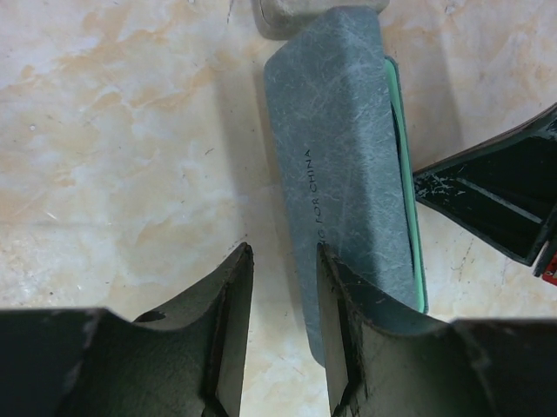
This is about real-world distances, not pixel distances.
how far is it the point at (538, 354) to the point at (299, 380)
7.9 inches
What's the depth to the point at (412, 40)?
8.5 inches
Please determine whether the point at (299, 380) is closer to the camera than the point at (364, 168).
No
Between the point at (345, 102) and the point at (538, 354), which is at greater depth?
The point at (345, 102)
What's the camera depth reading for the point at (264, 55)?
7.5 inches
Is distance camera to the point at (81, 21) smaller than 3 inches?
No
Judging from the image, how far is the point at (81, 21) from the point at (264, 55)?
3.6 inches
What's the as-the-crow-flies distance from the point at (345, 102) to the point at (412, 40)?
5.1 inches
